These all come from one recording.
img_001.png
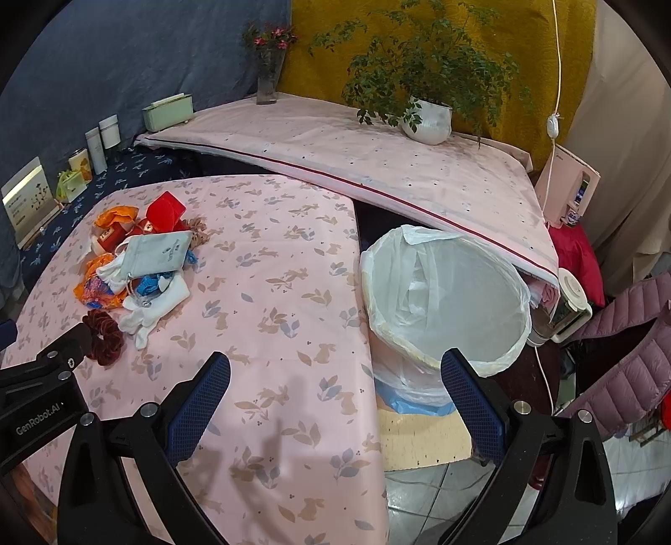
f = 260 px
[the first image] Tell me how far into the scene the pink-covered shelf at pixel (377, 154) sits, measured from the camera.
55.5 cm or so.
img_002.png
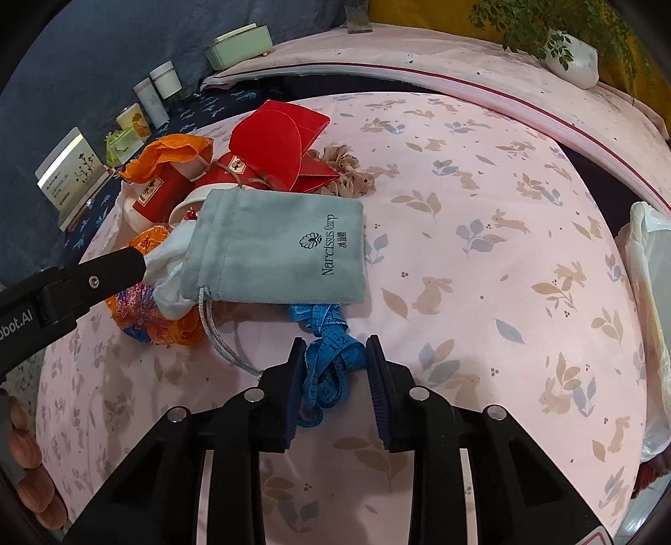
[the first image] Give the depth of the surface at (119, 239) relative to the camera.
30.3 cm or so.
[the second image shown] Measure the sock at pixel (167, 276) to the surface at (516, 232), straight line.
Somewhere around 22.6 cm.
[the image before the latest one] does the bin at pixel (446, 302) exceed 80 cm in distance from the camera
nope
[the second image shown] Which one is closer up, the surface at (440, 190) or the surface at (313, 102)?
The surface at (440, 190) is the nearer one.
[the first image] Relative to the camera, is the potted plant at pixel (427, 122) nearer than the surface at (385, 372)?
nope
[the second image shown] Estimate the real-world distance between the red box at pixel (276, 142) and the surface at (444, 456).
Around 18.3 cm, point to point.
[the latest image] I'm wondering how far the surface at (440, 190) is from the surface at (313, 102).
It's about 24.1 cm.
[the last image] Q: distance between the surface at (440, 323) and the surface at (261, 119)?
About 18.0 cm apart.
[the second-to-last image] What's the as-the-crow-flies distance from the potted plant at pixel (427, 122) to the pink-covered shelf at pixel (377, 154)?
24.3 cm
